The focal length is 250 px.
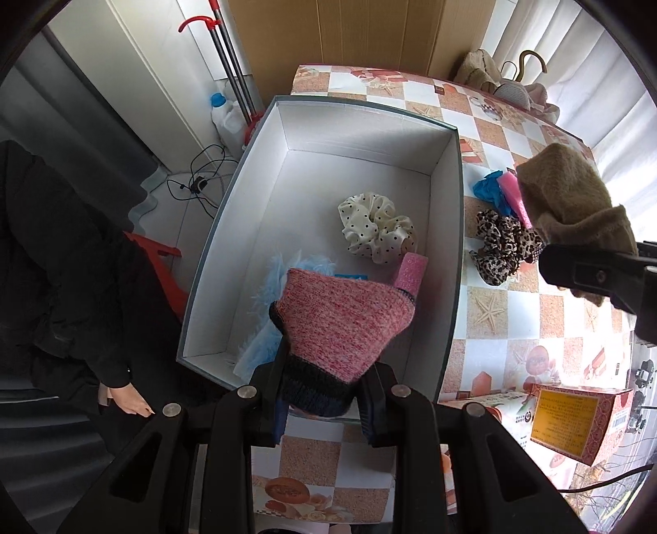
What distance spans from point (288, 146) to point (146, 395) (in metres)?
0.48

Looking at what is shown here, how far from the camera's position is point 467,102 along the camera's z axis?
0.33 meters

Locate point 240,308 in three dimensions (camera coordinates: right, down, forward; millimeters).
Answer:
(-92, 32, 272)

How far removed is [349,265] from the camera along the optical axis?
273mm

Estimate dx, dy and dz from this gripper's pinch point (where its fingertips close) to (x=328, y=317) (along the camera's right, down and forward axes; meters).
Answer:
(0.002, -0.022, -0.043)

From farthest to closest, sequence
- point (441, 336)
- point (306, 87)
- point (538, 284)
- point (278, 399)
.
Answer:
point (306, 87) > point (538, 284) > point (441, 336) > point (278, 399)

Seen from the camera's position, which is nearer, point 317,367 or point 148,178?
point 317,367

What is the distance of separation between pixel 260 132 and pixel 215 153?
2.903ft

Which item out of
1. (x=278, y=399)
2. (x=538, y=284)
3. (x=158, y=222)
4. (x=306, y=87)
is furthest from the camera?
(x=158, y=222)

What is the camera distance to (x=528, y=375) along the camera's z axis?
0.770 feet

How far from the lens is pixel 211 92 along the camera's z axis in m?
0.76

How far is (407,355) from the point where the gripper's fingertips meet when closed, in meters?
0.16

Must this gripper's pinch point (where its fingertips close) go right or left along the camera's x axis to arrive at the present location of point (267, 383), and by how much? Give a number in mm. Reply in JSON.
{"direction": "left", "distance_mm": 19}

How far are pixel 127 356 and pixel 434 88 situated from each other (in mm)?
734

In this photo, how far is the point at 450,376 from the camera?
0.809 ft

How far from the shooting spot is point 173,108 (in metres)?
0.59

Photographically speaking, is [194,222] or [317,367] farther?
[194,222]

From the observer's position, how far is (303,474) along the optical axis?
0.740 ft

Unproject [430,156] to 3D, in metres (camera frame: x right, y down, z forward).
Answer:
(0.131, -0.150, 0.260)

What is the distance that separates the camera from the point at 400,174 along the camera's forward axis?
0.30 m

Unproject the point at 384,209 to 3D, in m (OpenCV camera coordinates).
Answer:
(0.067, -0.077, 0.263)

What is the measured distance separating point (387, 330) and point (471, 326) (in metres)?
0.23

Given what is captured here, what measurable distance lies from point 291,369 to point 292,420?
20.9 centimetres

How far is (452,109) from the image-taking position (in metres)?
0.33

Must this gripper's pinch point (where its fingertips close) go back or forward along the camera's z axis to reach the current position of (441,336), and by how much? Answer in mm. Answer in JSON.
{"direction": "forward", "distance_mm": 48}

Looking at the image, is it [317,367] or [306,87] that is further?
[306,87]

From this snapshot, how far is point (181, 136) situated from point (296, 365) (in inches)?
40.20
